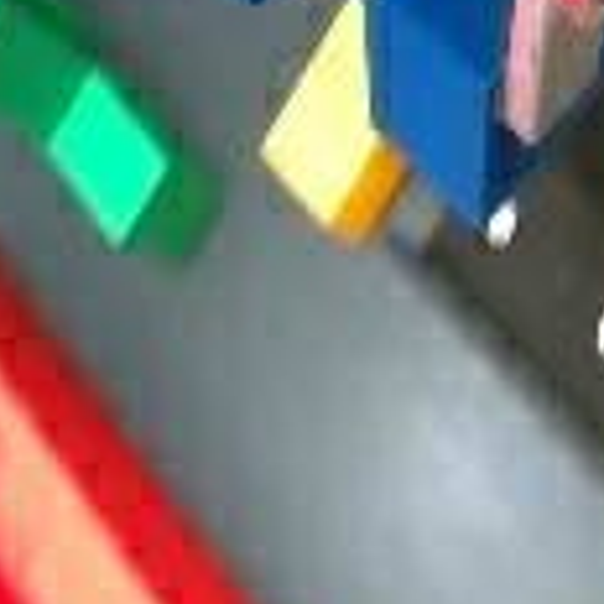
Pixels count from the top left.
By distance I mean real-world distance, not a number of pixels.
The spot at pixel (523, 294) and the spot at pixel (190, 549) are 0.15 m apart.
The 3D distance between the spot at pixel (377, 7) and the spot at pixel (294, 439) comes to 0.20 m.
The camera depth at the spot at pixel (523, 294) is 0.30 m.
